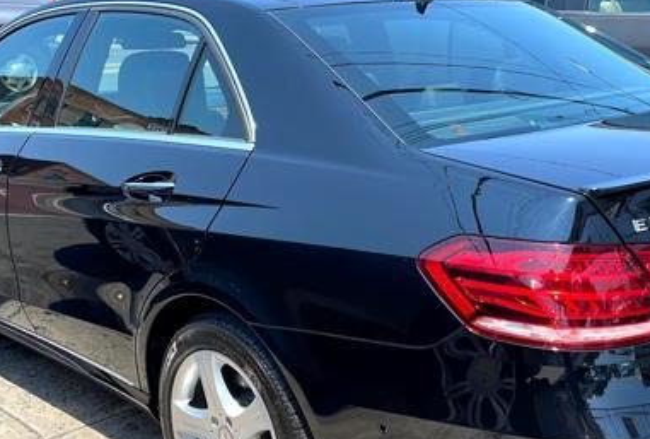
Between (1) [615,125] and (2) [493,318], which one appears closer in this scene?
(2) [493,318]

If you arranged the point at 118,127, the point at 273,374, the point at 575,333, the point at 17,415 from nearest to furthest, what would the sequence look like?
the point at 575,333 → the point at 273,374 → the point at 118,127 → the point at 17,415

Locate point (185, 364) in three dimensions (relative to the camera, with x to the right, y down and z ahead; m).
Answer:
(-0.42, 0.43, 3.03)

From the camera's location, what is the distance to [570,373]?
2.17 metres

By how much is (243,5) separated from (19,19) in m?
1.45

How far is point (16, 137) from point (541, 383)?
242cm

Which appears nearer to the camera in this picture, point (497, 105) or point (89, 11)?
point (497, 105)

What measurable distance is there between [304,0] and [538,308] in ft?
5.05

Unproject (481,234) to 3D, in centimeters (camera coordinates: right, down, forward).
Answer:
(36, 3, 229)

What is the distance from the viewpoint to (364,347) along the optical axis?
2.46 meters

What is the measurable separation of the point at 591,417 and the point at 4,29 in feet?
10.3

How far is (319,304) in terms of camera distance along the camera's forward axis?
2.56m

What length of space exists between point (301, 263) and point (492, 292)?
56 centimetres

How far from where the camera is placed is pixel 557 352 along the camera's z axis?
2178 millimetres

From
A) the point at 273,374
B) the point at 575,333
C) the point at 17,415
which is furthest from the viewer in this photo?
the point at 17,415

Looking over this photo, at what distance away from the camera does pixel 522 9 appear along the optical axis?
3.81 meters

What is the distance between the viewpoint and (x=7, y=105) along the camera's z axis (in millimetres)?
4090

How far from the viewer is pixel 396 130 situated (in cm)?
266

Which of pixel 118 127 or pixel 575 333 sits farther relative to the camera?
pixel 118 127

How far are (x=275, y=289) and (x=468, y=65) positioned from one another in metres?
1.04

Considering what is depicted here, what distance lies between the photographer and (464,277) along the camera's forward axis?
7.48ft

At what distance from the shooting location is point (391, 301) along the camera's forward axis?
2401 millimetres

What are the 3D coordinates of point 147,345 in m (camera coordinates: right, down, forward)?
(-0.56, 0.40, 3.21)
